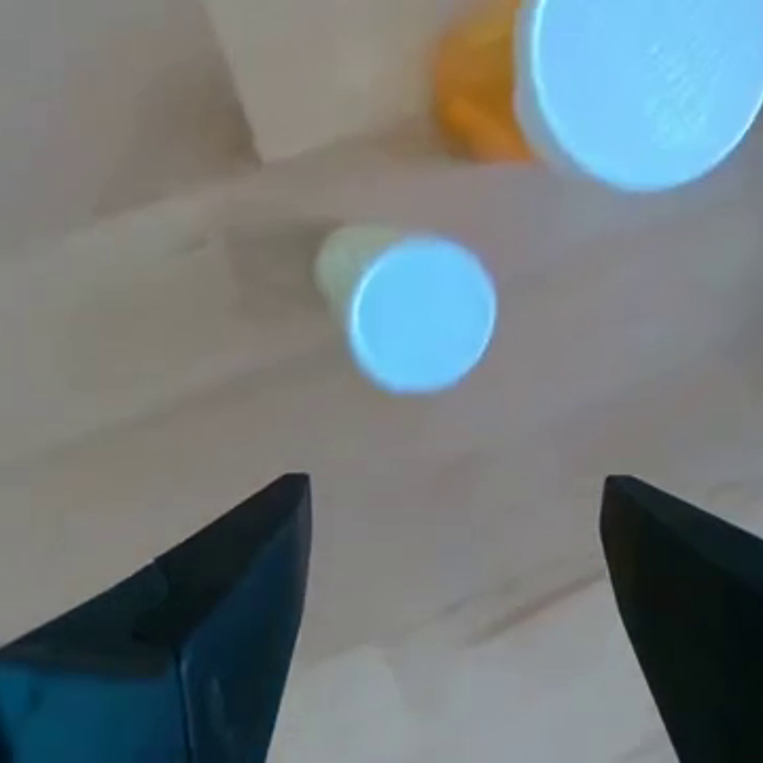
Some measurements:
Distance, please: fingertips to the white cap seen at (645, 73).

About 3 in.

